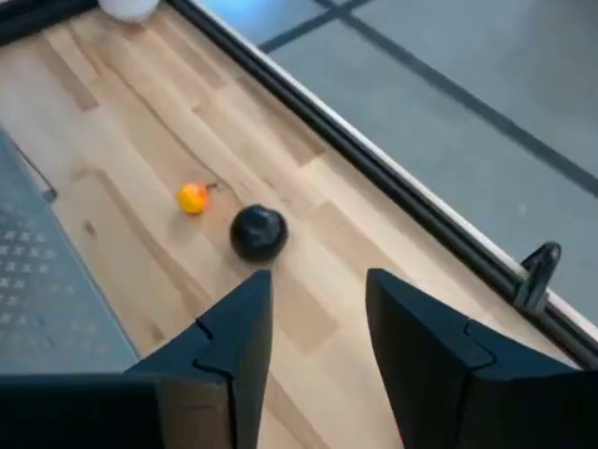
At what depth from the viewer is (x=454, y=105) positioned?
1.724 metres

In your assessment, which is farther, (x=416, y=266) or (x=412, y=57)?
(x=412, y=57)

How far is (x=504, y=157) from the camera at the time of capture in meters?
1.590

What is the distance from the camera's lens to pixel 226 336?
7.0 cm

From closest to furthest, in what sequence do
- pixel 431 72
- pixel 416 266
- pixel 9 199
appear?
pixel 9 199 < pixel 416 266 < pixel 431 72

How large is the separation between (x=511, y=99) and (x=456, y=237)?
5.289ft

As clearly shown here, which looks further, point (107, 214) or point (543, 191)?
point (543, 191)

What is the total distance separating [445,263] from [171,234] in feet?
0.941

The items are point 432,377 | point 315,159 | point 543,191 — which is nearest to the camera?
point 432,377

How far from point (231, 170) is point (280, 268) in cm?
13.7

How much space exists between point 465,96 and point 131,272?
1.711 metres

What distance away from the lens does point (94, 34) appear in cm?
59.9

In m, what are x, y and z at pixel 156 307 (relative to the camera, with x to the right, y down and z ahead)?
(-0.139, 0.081, 0.396)

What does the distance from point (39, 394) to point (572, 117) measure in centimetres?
207.3

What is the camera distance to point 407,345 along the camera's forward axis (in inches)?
3.14

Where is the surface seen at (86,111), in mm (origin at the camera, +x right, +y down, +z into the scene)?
(-278, -148, 524)

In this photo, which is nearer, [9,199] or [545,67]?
[9,199]

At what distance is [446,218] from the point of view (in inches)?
16.97

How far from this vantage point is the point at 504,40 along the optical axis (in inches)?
75.93

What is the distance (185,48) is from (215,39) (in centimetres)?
4.5

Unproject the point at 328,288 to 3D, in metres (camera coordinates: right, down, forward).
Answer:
(0.029, 0.063, 0.406)

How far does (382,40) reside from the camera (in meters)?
1.919

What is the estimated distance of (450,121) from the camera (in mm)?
1679
